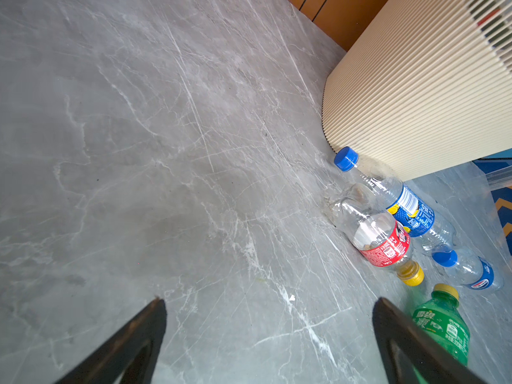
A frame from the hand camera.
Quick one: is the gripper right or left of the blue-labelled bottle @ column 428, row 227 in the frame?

Left.

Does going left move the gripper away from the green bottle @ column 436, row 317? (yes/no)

Yes.

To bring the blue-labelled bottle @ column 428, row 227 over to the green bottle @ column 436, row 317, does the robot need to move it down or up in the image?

Down.

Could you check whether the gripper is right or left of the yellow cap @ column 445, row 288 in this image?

Left.

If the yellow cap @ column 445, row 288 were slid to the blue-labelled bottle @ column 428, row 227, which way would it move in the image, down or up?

Up.

